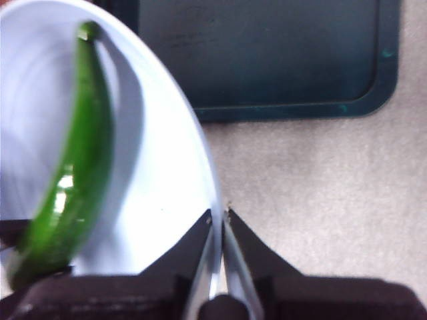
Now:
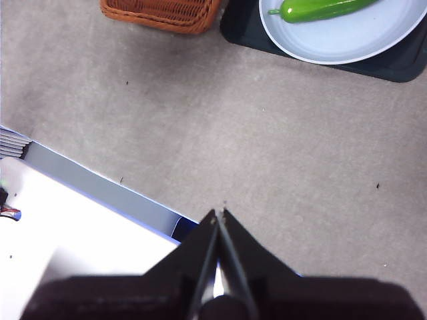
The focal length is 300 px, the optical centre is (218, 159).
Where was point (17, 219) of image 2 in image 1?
out of view
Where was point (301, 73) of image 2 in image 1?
[216, 141]
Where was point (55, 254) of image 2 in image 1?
out of view
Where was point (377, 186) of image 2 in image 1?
hidden
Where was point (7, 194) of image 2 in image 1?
out of view
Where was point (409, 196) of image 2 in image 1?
out of view
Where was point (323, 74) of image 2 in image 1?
[246, 135]
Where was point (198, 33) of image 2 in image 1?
hidden
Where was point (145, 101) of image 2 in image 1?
hidden
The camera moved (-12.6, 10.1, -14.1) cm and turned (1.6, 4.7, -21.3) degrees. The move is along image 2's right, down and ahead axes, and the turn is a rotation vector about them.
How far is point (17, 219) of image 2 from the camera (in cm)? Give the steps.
Same point in image 1: out of view, so can't triangulate
Depth by eye ≈ 51.8 cm
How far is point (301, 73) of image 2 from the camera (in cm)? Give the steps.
Same point in image 1: (216, 141)
Lens distortion: small
With the camera's turn undone = (216, 141) rotated by (-1.6, -4.7, 21.3) degrees = (197, 145)
Parallax in x = 197 − 301 = -104 px
Pixels from centre = 197 − 218 = -21 px
Depth = (focal length × move right − pixels from centre × move ahead) / parallax = (300 × (-12.6) − (-21) × (-14.1)) / (-104) = (-3780 − 296.1) / (-104) = -4076.1 / (-104) = 39.2 cm
